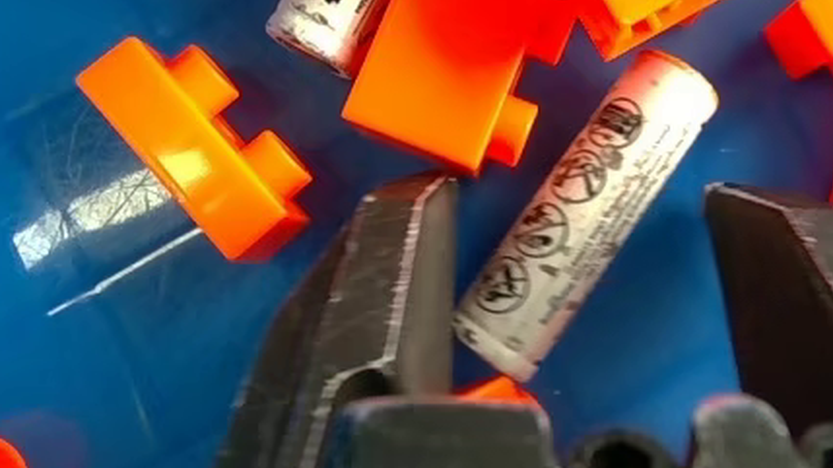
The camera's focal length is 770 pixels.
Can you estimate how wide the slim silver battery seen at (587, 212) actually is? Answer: about 0.013 metres
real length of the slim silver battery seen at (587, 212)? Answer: about 0.048 metres
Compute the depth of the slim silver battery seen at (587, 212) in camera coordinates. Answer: about 0.102 metres
